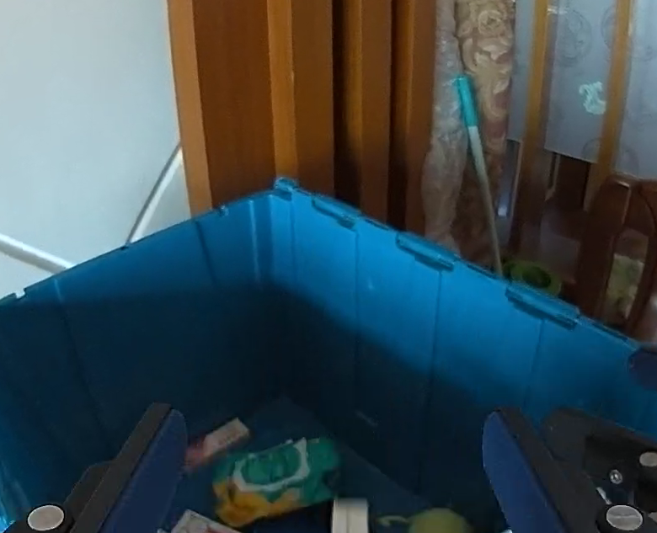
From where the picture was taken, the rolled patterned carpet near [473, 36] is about one thousand five millimetres away.
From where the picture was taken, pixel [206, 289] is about five hundred seventy-six millimetres away.
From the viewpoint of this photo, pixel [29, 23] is five hundred four millimetres away.
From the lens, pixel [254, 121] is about six hundred ninety-seven millimetres away.
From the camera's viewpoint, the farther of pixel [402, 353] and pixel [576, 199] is pixel [576, 199].
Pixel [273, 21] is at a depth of six hundred forty-two millimetres.
